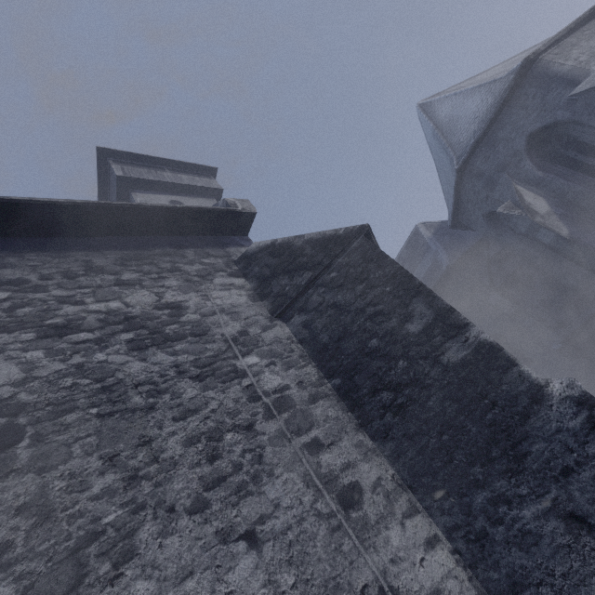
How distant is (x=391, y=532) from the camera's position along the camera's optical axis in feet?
8.04

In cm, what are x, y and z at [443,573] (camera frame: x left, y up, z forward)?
(-116, -218, 235)

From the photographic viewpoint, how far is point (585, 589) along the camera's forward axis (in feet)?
6.95

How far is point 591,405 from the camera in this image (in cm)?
239

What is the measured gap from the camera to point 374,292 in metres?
3.49

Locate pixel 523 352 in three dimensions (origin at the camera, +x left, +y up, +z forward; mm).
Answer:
(-9660, -2361, 12695)

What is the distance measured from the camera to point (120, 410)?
2.48 m

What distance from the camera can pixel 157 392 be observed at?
106 inches

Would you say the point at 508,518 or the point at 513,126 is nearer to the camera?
the point at 508,518

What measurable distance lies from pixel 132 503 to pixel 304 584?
4.25 ft

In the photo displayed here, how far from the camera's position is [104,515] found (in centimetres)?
195

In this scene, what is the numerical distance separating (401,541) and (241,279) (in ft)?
11.4

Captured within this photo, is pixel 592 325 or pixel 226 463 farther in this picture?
pixel 592 325

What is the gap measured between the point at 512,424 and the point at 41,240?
5492 mm

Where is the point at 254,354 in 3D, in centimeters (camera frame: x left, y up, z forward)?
(50, -66, 342)

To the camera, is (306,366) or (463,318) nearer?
(463,318)

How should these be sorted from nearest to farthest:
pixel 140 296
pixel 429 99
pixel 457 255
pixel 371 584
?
pixel 371 584 → pixel 140 296 → pixel 429 99 → pixel 457 255

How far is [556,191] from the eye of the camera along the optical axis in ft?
25.5

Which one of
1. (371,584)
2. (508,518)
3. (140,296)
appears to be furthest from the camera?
(140,296)

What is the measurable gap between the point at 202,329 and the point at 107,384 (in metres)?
1.09

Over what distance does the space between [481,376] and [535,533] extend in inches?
47.4

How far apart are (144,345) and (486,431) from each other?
335cm

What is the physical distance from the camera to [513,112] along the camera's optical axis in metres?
8.32
